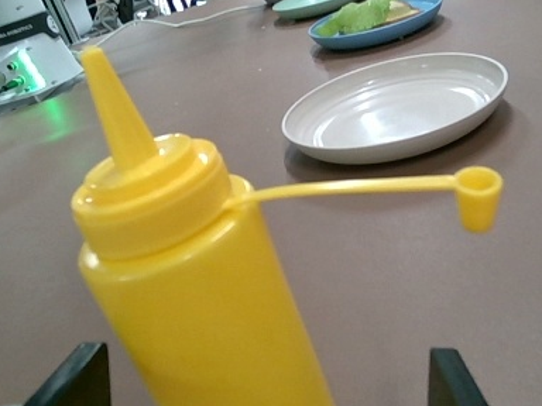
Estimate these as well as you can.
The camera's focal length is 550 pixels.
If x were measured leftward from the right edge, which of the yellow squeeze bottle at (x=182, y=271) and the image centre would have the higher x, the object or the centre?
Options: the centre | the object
the object
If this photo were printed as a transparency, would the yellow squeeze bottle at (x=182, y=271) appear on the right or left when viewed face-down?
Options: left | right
right
